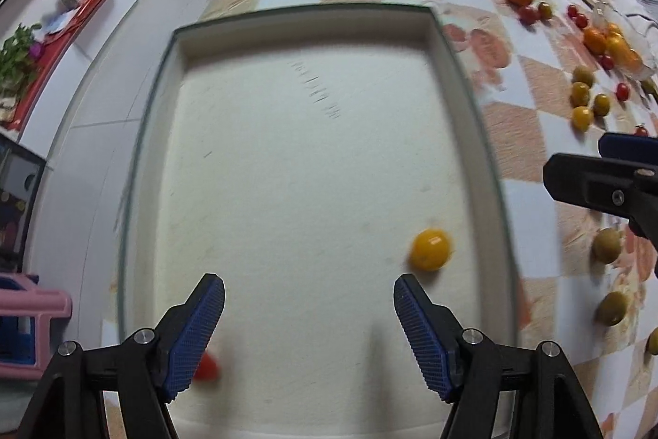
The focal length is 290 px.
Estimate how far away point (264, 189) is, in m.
0.174
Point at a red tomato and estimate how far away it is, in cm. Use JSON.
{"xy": [208, 367], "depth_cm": 13.5}
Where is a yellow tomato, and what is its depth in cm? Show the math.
Position in the image: (431, 250)
Endpoints: (426, 272), (436, 228)
Size in pixels = sqrt((436 - 426)^2 + (272 - 228)^2) = 45 px
True size ≈ 2.3 cm
Depth = focal length * true size / size in pixels = 290 * 2.3 / 45 = 14.8 cm
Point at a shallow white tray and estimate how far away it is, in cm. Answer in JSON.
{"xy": [306, 17], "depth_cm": 19.1}
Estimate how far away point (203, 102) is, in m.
0.202
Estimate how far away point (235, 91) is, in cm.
20.1
